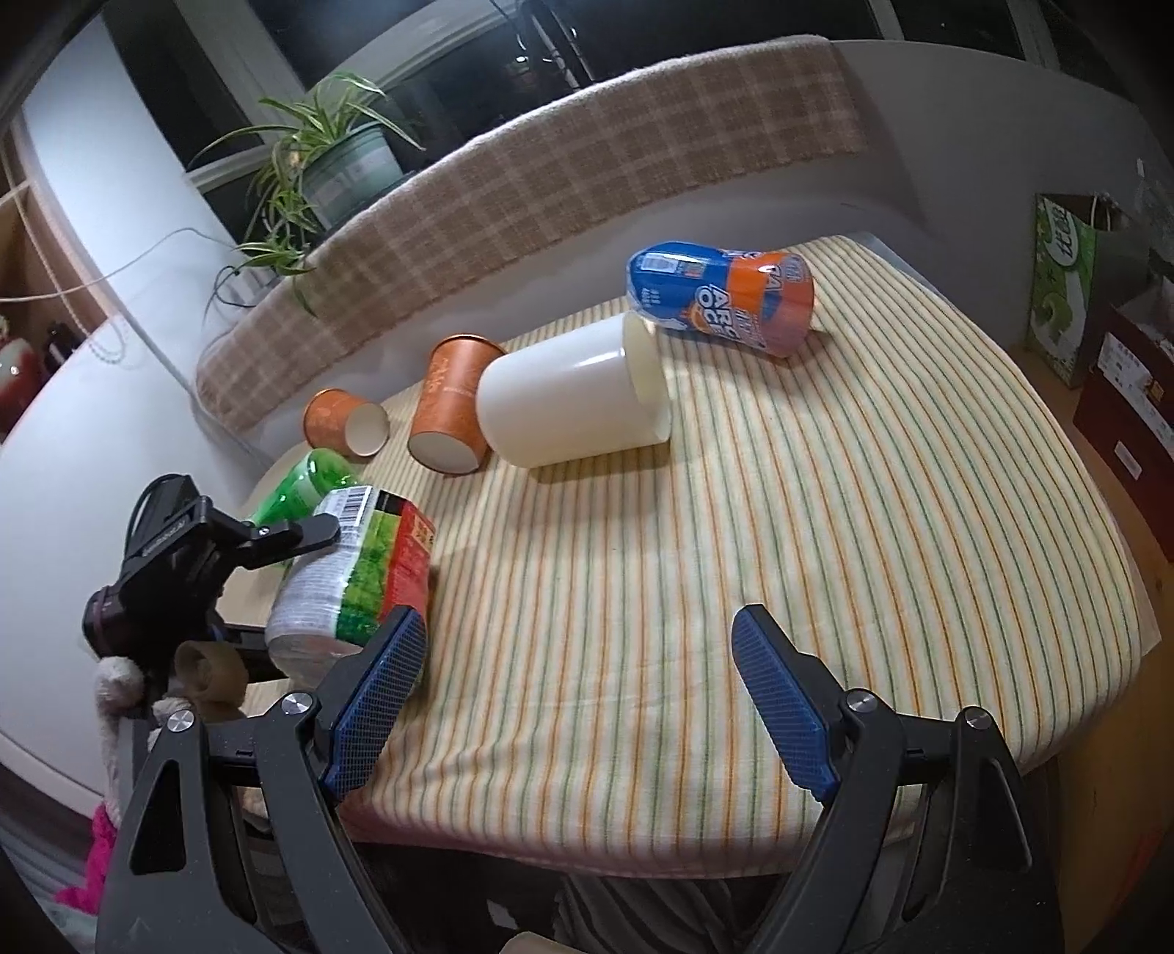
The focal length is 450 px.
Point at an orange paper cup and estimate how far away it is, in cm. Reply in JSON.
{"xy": [456, 410], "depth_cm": 28.8}
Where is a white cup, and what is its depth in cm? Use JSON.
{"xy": [573, 404], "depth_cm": 22.1}
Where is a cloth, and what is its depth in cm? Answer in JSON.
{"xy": [843, 551], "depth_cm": 16.7}
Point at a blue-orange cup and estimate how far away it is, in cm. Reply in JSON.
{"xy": [723, 301], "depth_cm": 23.8}
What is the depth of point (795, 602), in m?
0.164
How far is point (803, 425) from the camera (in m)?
0.216
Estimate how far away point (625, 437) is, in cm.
22.9
